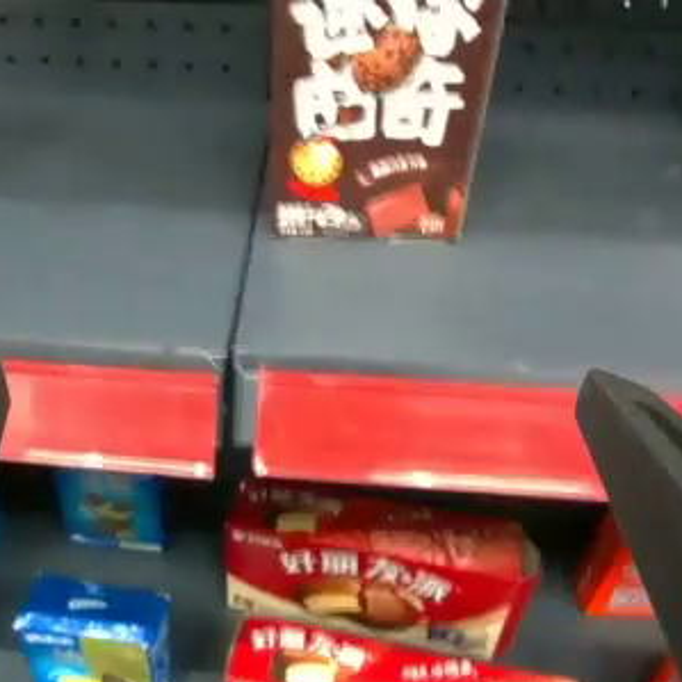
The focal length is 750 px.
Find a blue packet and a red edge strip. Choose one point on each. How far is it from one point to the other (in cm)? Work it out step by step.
Blue packet: pixel (96, 651), depth ~ 50.7 cm
Red edge strip: pixel (90, 400), depth ~ 29.0 cm
Offset across the image ~ 17.4 cm
Depth offset = 50.7 - 29.0 = 21.7 cm
Straight-line distance = sqrt(offset across the image**2 + depth offset**2) = sqrt(17.4**2 + 21.7**2) = 27.8 cm
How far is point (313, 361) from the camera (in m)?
0.291
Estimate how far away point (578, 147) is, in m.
0.444
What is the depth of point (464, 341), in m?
0.303
